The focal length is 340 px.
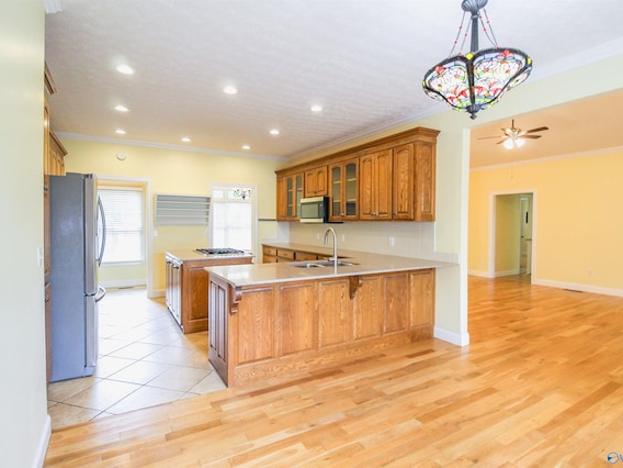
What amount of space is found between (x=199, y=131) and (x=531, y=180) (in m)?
6.76

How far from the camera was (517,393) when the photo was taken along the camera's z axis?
2684 mm

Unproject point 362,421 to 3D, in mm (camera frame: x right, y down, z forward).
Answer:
(333, 1232, 2273)

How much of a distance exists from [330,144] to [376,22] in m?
3.46

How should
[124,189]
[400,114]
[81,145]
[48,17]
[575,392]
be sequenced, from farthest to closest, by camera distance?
[124,189], [81,145], [400,114], [575,392], [48,17]

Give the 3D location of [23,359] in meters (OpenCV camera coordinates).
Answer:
(-1.35, 0.59, 1.56)

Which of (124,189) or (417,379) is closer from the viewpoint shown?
(417,379)

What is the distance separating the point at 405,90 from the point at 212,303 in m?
2.82

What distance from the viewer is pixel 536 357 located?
341cm

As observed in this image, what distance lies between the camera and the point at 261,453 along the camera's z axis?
6.37 ft

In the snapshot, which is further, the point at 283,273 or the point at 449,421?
the point at 283,273

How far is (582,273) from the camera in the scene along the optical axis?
22.0 feet

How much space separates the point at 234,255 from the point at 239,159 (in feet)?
8.83

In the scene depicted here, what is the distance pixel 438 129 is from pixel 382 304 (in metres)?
2.10

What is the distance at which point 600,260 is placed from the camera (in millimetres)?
6466

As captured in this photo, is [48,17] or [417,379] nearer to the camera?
[48,17]

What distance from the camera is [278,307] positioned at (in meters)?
2.93

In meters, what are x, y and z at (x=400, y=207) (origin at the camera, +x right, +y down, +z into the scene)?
(1.04, -0.31, 4.03)

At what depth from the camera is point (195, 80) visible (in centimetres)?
317

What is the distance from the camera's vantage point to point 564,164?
6908 mm

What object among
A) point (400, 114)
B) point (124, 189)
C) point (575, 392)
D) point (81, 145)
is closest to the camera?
point (575, 392)

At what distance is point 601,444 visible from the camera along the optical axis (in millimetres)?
2090

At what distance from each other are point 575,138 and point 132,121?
6634 mm
